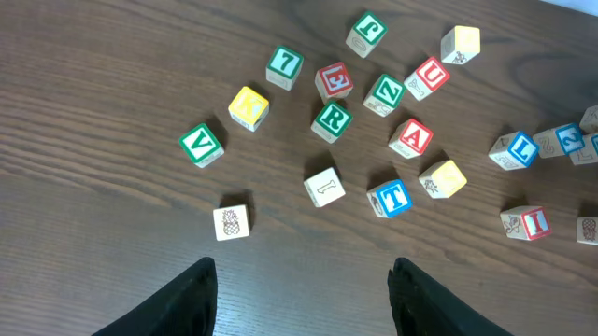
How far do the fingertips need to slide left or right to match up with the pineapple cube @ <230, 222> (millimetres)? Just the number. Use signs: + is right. -66
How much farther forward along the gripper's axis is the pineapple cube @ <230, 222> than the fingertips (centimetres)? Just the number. 16.3
